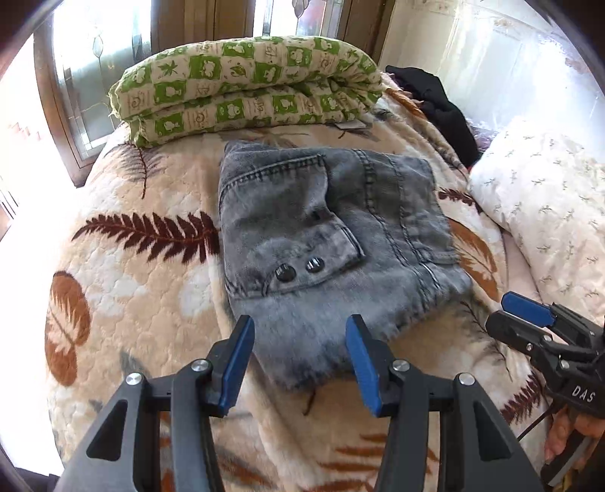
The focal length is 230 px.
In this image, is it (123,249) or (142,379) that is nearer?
(142,379)

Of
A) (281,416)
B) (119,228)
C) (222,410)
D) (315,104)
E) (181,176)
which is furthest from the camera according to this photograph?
(315,104)

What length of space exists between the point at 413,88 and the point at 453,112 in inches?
6.32

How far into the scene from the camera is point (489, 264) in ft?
0.889

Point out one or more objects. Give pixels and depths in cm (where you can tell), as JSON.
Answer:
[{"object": "leaf-patterned blanket", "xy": [143, 303], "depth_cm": 17.1}, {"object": "folded green-and-white quilt", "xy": [245, 87], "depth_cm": 27.4}, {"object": "grey denim pants", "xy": [325, 235], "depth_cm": 18.2}, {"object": "white pillow", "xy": [548, 204]}, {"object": "black garment", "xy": [438, 102], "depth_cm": 37.1}]

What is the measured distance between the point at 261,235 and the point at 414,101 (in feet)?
1.716

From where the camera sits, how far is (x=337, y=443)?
0.453ft

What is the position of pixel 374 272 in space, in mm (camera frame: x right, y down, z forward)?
(55, 11, 159)

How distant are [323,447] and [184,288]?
0.586 ft

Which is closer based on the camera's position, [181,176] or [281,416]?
[281,416]

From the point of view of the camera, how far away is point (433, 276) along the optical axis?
174mm

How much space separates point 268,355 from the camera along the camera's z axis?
13.3 centimetres

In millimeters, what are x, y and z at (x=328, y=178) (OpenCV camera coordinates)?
(26, -69, 193)

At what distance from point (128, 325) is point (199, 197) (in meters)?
0.158

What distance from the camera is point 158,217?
21.9 cm

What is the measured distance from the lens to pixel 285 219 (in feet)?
0.622

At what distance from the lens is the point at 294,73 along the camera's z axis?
0.278 meters

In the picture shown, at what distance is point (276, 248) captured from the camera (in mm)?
176
